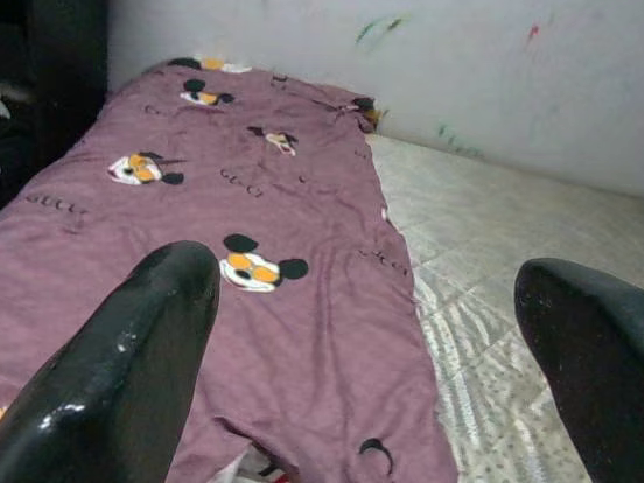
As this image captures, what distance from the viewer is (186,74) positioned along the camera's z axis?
119.7 cm

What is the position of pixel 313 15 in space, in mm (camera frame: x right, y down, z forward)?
(-23, -595, 1251)

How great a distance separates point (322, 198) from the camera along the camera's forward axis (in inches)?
36.44

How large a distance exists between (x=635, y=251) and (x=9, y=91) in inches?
57.95

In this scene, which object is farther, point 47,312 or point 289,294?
point 289,294

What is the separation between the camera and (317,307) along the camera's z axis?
25.82 inches

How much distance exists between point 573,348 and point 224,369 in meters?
0.49

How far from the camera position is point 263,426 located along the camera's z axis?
37.5 centimetres

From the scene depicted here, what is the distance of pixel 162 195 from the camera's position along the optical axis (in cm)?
80.5

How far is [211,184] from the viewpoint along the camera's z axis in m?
0.86

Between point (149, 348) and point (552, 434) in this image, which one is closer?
point (149, 348)

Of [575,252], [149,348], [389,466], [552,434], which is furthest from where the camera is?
[575,252]

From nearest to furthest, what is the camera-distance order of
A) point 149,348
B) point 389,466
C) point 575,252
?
point 149,348, point 389,466, point 575,252

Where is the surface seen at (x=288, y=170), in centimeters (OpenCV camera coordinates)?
(-6.8, -14.4, 97.6)

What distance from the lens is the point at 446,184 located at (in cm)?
121.0

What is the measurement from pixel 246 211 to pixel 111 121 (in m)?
0.38

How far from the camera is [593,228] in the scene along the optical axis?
1225 millimetres

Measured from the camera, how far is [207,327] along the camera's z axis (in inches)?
3.93

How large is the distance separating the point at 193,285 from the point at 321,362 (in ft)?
1.63

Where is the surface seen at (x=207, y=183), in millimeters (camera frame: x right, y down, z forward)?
(-207, -104, 864)

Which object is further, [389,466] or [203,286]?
[389,466]

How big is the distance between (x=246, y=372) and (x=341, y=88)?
1.01 m

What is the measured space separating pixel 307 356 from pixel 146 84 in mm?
862
